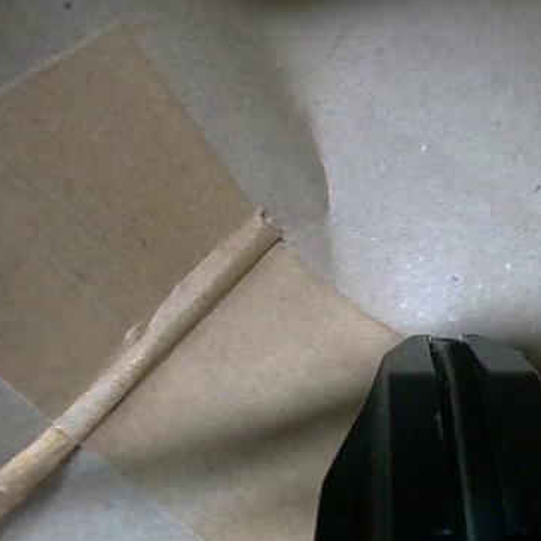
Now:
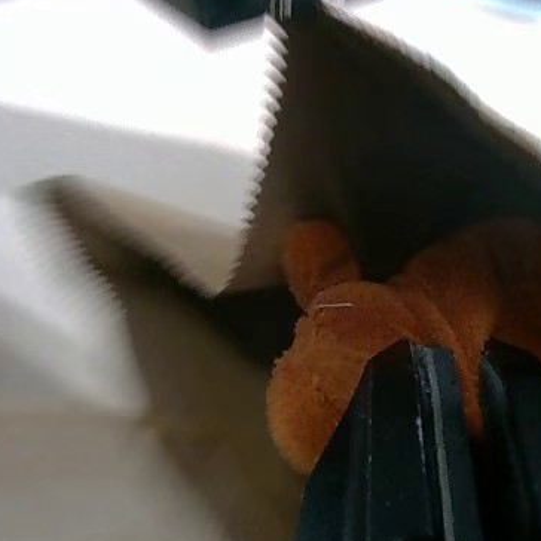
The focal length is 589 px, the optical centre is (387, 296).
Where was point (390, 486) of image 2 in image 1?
on the gripper
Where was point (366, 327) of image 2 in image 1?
moved
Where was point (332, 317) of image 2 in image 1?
moved
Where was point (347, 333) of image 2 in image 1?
moved
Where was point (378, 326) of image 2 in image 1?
moved
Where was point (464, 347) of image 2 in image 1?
moved
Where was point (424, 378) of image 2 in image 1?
on the gripper
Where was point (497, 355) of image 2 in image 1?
on the gripper
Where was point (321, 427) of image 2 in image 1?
on the gripper
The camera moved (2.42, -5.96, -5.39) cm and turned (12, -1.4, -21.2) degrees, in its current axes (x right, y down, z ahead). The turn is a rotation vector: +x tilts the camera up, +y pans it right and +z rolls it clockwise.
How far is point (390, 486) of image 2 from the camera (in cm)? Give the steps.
Same point in image 1: it moves with the camera, so can't triangulate
Depth ≈ 6.1 cm
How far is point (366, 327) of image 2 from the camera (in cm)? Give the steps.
Same point in image 1: it moved, so can't triangulate
Depth ≈ 10.3 cm
